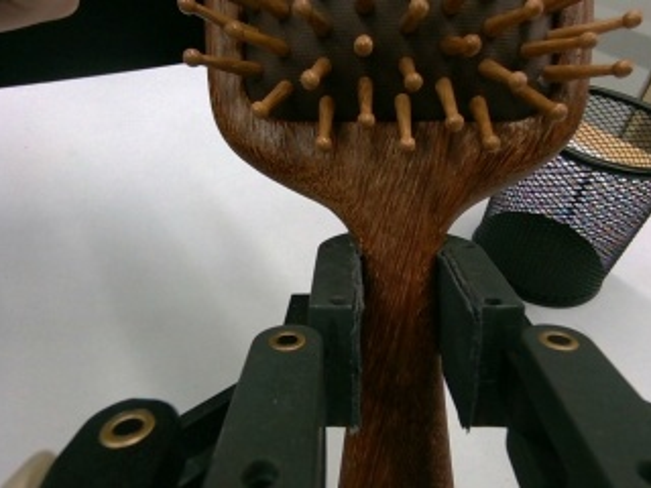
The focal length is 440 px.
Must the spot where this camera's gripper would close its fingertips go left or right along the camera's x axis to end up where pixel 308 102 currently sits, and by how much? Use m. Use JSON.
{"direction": "left", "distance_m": 0.020}

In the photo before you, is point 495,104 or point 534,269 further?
point 534,269

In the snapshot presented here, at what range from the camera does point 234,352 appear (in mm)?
221

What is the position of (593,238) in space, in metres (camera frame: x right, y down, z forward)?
(0.137, -0.003, 0.216)

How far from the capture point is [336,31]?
3.17 inches

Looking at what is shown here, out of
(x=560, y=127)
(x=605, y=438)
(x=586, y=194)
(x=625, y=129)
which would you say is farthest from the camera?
(x=625, y=129)

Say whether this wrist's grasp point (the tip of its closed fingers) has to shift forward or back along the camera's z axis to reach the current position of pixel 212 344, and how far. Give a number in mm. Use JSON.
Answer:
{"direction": "forward", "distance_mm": 112}

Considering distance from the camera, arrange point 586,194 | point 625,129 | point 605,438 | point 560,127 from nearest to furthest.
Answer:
point 605,438 < point 560,127 < point 586,194 < point 625,129

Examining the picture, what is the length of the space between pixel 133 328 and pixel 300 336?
0.18 m

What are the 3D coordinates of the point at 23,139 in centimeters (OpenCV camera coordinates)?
(-22.8, -7.9, 35.0)

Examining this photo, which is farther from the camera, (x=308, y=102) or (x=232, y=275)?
(x=232, y=275)

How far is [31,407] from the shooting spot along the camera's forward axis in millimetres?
197

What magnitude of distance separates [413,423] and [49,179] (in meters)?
0.32

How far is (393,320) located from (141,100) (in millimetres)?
394

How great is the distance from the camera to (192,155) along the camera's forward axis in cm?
34.7

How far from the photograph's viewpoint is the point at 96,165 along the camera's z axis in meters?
0.33

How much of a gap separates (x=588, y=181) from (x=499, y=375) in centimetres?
16.2

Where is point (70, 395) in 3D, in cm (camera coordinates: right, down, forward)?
(-11.1, 6.7, 20.1)

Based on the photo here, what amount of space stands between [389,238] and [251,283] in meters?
0.18

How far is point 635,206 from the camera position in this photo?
0.20 meters

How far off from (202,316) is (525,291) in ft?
0.59

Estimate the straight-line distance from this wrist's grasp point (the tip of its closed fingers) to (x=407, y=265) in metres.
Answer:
0.03

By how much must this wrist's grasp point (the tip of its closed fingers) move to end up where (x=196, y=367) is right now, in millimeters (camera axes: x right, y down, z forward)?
(-78, 52, 102)

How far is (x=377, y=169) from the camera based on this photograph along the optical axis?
0.279 feet

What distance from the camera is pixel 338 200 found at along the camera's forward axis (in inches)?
3.43

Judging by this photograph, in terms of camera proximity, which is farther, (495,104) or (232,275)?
(232,275)

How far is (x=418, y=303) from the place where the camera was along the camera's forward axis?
3.39 inches
